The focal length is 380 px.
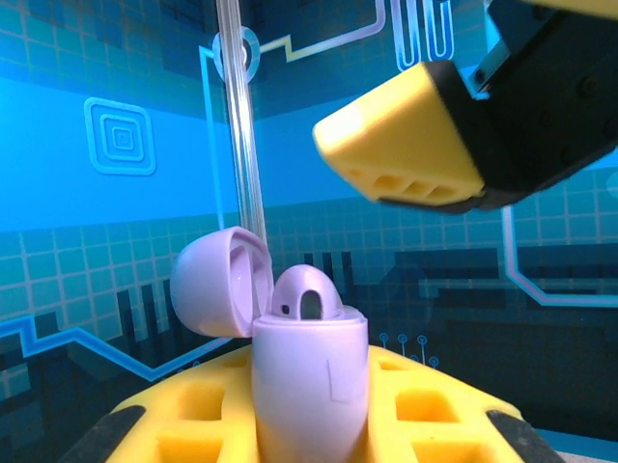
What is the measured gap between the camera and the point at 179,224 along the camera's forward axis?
0.683 metres

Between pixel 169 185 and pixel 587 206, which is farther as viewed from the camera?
pixel 169 185

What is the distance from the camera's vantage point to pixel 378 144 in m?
0.129

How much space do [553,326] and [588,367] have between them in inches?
2.93

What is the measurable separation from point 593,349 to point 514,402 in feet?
0.497

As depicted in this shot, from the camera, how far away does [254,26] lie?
0.795 m

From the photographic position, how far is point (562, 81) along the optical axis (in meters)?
0.122

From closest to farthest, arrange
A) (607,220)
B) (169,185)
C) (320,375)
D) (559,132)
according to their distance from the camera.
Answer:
1. (320,375)
2. (559,132)
3. (607,220)
4. (169,185)

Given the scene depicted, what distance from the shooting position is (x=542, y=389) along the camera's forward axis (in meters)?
0.602

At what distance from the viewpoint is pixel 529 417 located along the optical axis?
0.615 metres

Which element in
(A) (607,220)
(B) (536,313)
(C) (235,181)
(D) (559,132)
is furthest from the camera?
(C) (235,181)

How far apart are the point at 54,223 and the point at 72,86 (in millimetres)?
200

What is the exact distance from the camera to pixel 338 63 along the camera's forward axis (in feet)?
2.342

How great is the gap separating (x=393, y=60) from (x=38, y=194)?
1.943 ft

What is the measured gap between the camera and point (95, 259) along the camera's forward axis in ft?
1.785

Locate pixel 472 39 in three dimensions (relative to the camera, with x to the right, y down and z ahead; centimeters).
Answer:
(26.4, -31.0, 60.0)

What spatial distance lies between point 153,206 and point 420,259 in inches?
18.80

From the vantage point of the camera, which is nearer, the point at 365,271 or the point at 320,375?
the point at 320,375

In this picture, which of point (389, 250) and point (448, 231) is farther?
point (389, 250)

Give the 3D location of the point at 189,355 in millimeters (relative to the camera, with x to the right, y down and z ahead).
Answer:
(-217, 227, 681)

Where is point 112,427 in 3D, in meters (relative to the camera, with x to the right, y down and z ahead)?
(-0.032, 0.032, 0.060)

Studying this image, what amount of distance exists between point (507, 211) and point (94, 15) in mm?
715

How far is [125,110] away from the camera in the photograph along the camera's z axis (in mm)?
602
